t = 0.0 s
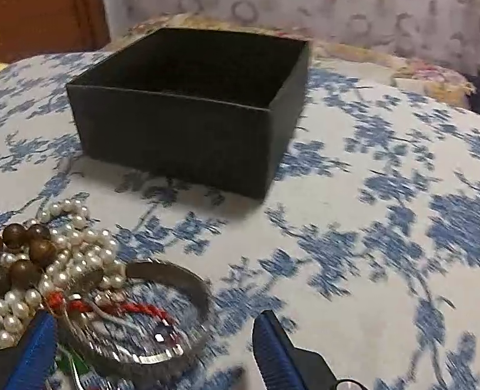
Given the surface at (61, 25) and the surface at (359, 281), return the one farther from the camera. surface at (61, 25)
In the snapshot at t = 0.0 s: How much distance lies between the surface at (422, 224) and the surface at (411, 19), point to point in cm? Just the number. 200
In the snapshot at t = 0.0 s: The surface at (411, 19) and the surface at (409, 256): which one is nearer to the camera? surface at (409, 256)
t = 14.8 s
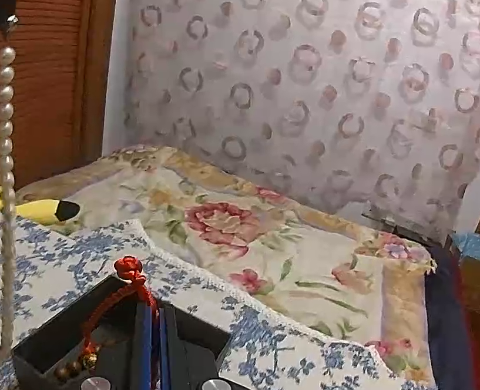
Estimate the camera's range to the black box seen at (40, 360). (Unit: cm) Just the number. 24
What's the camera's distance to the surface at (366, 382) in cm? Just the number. 33
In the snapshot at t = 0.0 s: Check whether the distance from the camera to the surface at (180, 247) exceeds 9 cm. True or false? true
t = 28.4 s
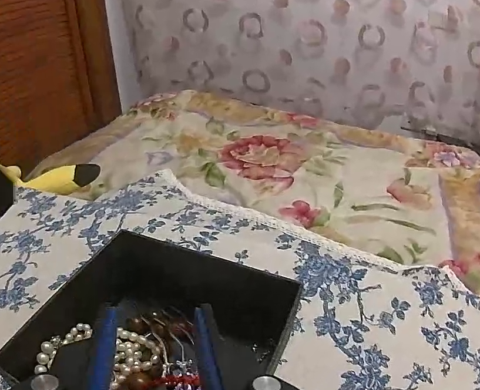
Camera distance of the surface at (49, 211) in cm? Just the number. 35
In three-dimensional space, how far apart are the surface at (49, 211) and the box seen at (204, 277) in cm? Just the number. 23
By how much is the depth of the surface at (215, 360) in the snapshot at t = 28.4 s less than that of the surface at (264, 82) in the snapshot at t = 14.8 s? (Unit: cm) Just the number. 192
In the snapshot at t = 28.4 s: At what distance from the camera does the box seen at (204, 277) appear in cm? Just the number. 22
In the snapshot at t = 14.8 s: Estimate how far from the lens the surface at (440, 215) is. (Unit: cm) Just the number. 190
